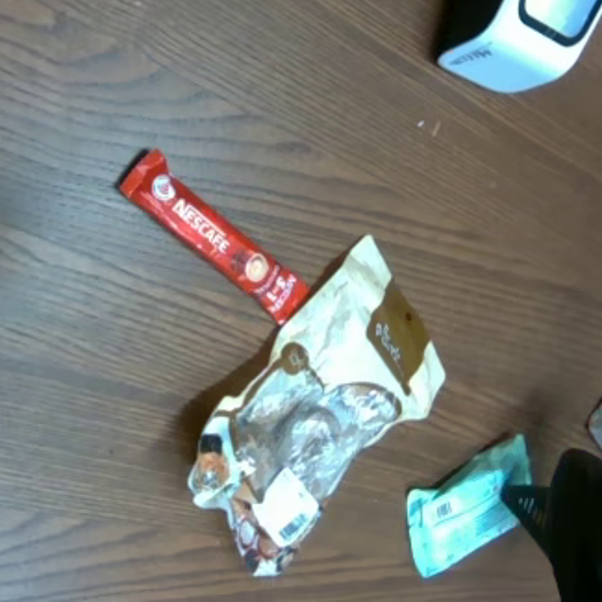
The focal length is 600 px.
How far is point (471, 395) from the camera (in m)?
0.53
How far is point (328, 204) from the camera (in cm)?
43.5
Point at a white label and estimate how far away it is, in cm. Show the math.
Position in the image: (288, 508)
Edges: (265, 529), (306, 489)
Apparent size = √((306 - 265)² + (529 - 489)²) = 57 px
Real size ≈ 3.9 cm
Depth = focal length × real size / apparent size = 600 × 3.9 / 57 = 41.1 cm
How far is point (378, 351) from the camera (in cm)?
43.7
